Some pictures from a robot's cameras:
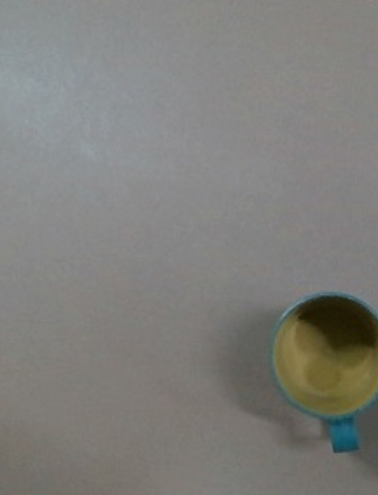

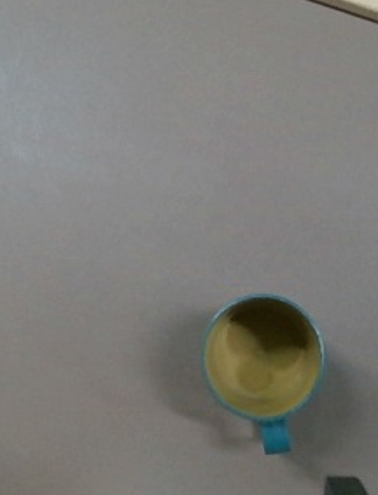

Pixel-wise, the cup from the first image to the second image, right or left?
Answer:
left
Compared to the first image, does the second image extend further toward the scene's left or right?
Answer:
right
